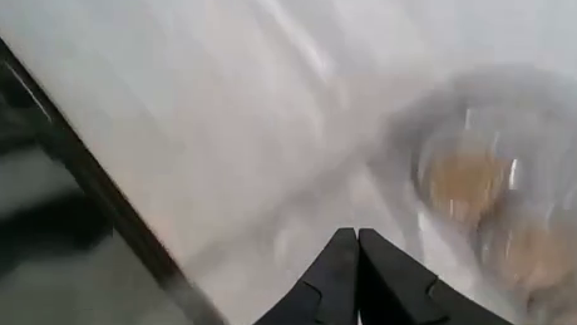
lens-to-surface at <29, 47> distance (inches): 11.0
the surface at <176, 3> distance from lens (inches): 9.8
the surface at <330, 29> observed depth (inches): 8.9
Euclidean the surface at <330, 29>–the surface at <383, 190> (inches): 3.7
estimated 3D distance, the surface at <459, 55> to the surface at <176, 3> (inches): 6.5
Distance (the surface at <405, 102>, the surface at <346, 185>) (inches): 2.3
